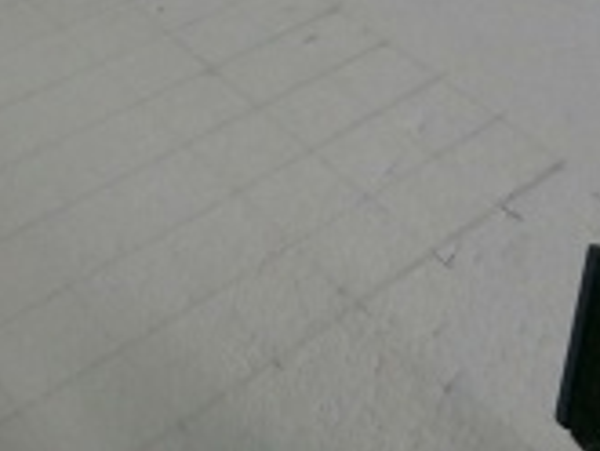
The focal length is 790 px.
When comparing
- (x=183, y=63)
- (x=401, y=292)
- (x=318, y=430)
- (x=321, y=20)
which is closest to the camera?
(x=318, y=430)

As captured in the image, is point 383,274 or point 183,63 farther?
point 183,63

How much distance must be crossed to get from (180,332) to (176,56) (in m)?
0.09

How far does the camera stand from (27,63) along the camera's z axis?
208mm

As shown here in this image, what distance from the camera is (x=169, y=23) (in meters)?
0.23

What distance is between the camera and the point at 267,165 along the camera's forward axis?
196mm

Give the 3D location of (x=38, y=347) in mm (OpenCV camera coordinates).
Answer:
(-52, 24, 152)

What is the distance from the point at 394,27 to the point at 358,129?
0.152ft

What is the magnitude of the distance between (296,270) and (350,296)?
13 mm

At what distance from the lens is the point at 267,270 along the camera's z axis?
6.87 inches

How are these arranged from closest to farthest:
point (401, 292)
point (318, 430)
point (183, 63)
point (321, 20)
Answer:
point (318, 430)
point (401, 292)
point (183, 63)
point (321, 20)

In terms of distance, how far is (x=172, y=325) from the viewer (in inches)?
6.33

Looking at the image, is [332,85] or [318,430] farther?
[332,85]

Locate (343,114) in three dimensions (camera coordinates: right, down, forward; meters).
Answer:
(0.010, -0.028, 0.212)

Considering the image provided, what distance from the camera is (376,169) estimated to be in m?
0.20

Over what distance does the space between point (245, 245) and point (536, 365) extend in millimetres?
63

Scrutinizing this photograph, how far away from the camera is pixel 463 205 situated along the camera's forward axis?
197mm

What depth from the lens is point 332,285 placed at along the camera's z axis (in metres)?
0.17

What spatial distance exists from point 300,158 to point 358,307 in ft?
0.15

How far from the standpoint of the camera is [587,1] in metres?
0.26

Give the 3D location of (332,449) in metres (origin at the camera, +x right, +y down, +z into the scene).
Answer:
(0.006, 0.041, 0.150)

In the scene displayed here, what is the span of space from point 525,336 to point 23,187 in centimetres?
11.4

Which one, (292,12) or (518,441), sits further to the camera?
(292,12)
